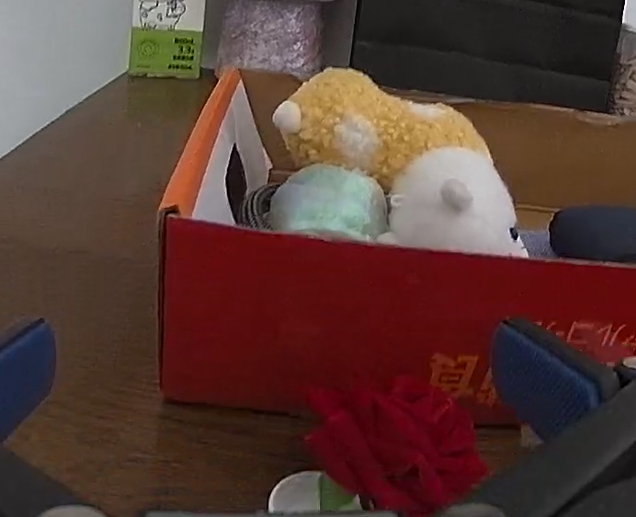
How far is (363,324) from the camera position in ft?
0.690

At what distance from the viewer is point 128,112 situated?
20.91 inches

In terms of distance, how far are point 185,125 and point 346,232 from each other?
0.912 feet

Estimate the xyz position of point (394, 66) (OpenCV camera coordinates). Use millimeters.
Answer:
(72, -175, 612)

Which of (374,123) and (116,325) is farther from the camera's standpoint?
(374,123)

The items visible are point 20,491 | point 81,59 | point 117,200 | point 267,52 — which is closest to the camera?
point 20,491

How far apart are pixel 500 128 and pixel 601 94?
26.6 cm

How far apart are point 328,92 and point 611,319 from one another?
0.166 m

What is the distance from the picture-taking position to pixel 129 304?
11.10 inches

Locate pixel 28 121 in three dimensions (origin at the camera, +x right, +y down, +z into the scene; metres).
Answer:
(-0.352, -0.159, 0.772)

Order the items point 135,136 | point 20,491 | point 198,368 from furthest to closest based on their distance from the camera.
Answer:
point 135,136, point 198,368, point 20,491

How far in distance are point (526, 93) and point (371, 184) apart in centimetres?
38.6

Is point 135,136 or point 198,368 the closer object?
point 198,368

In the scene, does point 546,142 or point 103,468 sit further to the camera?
point 546,142

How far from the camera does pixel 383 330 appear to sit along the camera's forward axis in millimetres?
212

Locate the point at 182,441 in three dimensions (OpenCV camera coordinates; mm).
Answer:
(-43, 60, 215)

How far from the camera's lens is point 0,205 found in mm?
347

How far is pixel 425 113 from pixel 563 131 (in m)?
0.144

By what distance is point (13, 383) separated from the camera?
0.375 ft

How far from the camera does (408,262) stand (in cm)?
20.0

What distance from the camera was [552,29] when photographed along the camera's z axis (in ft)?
1.934

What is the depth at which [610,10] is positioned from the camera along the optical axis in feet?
1.882

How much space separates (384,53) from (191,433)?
470 mm
